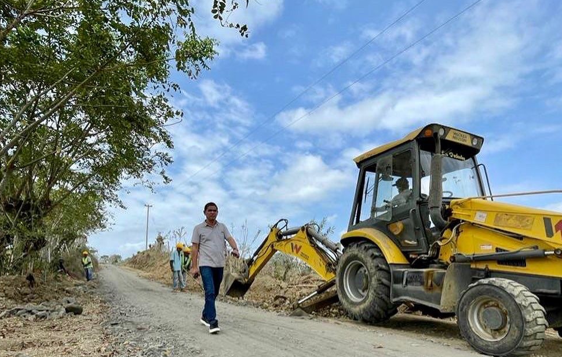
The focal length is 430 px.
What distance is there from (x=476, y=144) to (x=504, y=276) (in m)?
2.23

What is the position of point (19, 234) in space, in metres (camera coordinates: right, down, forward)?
(-8.06, 1.73, 13.35)

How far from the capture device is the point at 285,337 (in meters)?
5.31

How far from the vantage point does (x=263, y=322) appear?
261 inches

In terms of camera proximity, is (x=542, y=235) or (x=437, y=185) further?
(x=437, y=185)

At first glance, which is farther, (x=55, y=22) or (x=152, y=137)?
(x=152, y=137)

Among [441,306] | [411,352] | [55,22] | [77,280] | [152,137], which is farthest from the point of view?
[77,280]

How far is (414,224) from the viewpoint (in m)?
6.08

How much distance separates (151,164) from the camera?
578 inches

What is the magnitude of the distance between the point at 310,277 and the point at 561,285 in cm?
887

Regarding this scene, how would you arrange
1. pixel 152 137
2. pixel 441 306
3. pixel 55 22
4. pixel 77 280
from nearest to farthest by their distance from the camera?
1. pixel 441 306
2. pixel 55 22
3. pixel 152 137
4. pixel 77 280

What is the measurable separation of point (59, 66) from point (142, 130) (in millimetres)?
2391

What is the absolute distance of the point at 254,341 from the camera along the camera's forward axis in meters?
5.06

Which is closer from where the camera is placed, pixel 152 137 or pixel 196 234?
pixel 196 234

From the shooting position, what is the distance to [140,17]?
631 centimetres

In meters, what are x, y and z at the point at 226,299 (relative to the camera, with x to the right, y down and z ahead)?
(-1.35, 3.00, 10.65)

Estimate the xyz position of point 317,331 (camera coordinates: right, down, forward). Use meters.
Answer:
(0.48, 2.03, 5.69)

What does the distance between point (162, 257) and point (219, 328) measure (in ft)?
105

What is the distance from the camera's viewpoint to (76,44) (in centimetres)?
676

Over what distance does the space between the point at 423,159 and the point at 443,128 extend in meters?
0.51

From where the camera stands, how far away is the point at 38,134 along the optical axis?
10.9 metres

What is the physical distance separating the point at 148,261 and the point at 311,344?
40192 millimetres

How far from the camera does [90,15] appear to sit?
5.85 metres
